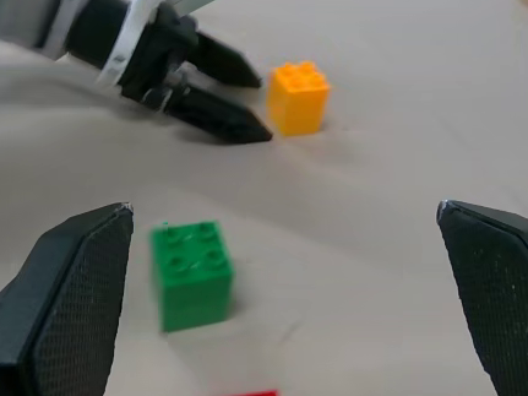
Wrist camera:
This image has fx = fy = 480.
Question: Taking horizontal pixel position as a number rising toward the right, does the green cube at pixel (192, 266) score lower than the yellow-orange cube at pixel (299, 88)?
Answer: yes

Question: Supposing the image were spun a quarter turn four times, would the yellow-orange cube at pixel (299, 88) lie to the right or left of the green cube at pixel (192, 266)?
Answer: right

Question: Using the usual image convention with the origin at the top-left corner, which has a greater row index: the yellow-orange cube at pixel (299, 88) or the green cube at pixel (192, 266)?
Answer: the green cube

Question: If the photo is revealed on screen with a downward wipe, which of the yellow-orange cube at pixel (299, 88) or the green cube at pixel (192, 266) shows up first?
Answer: the yellow-orange cube

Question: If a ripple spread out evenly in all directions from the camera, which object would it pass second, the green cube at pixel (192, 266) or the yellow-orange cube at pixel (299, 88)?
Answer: the yellow-orange cube

